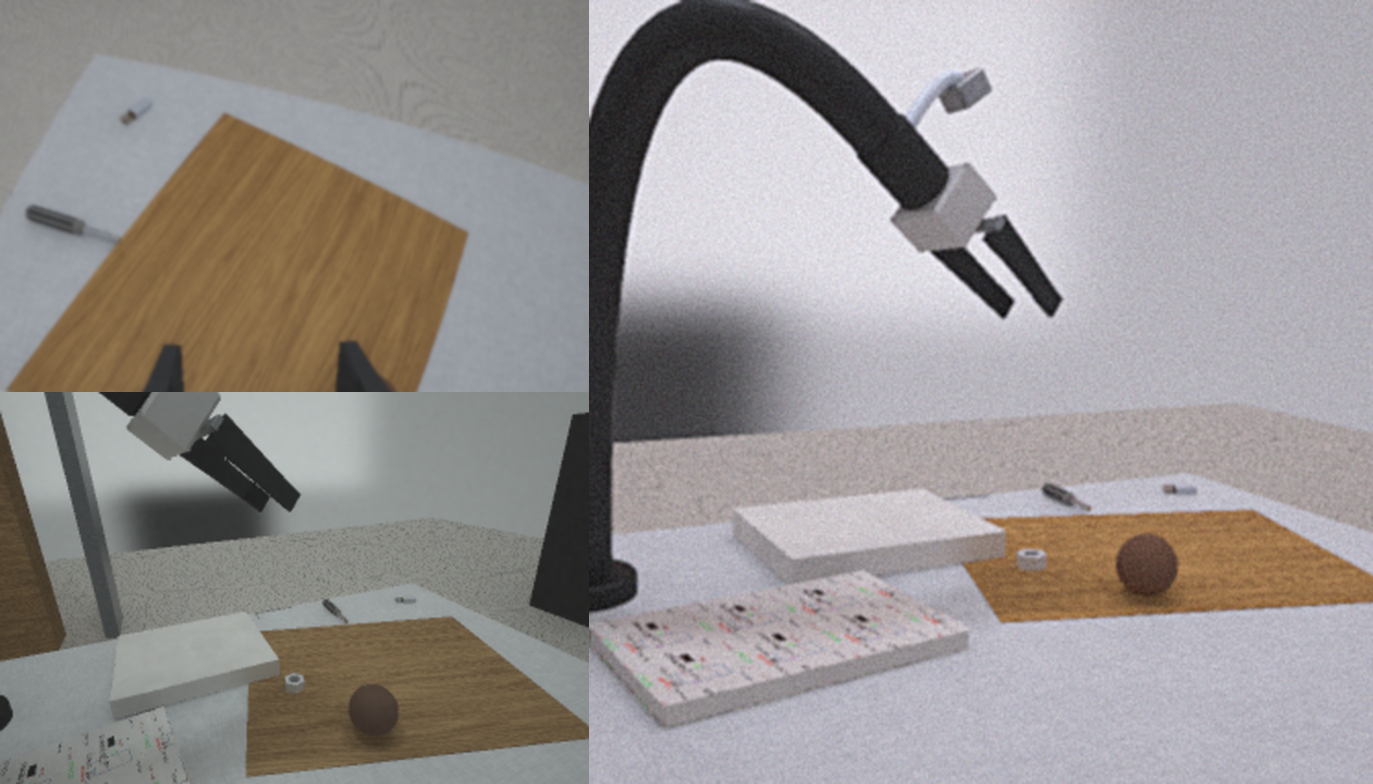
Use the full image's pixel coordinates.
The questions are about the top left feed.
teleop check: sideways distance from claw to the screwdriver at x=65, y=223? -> left 16.9 centimeters
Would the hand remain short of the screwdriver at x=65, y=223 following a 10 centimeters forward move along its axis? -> yes
